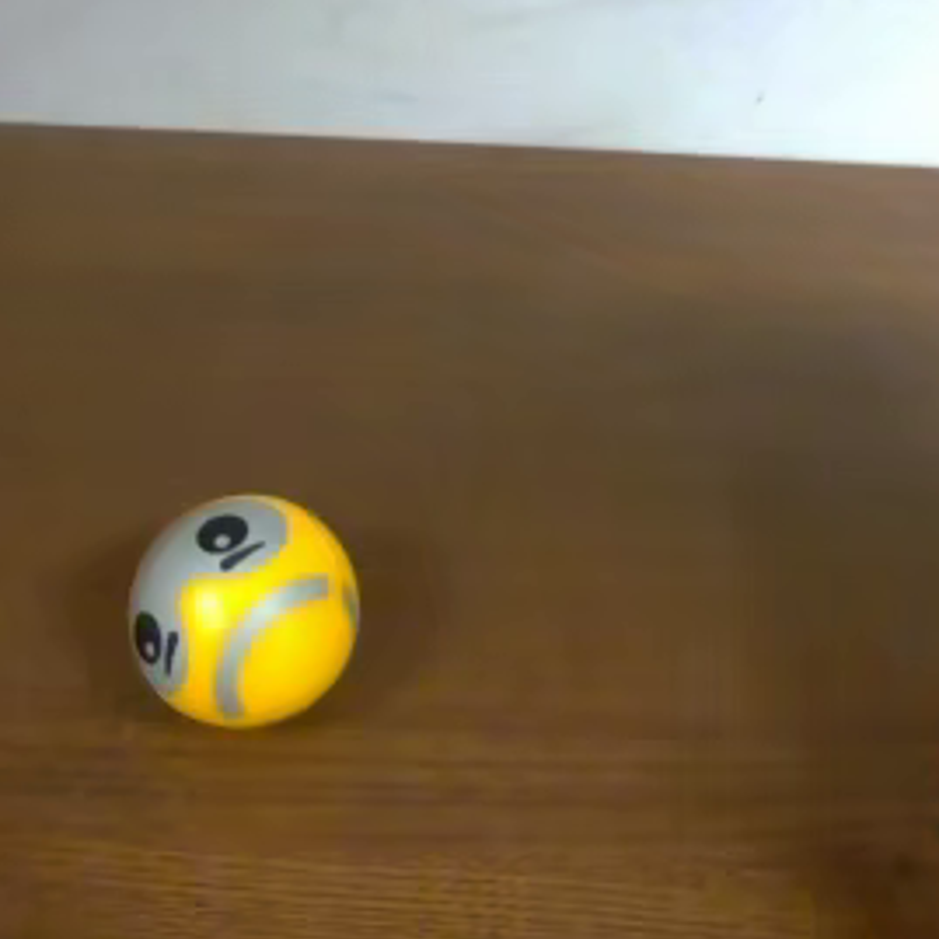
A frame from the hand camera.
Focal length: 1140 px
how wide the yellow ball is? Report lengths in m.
Approximately 0.057 m.

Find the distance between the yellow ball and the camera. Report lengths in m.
Approximately 0.274 m.

